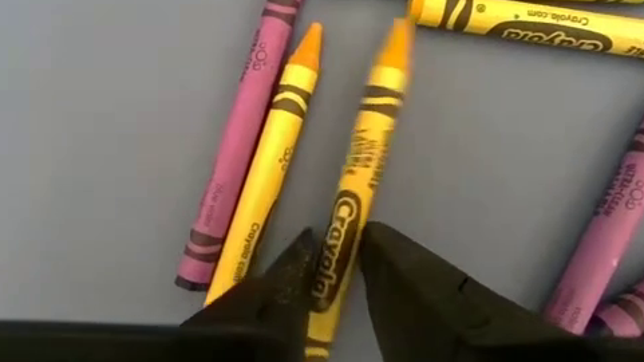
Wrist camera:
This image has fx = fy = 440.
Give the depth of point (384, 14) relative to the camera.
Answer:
The depth is 107 millimeters.
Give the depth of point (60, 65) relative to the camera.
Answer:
The depth is 105 millimeters.
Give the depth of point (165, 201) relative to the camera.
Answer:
The depth is 106 millimeters.
